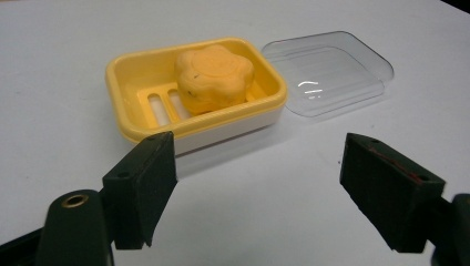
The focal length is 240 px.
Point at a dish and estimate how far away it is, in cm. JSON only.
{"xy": [135, 90], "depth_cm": 20.5}
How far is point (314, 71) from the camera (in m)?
0.271
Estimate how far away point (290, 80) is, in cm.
25.6
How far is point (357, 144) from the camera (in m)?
0.084
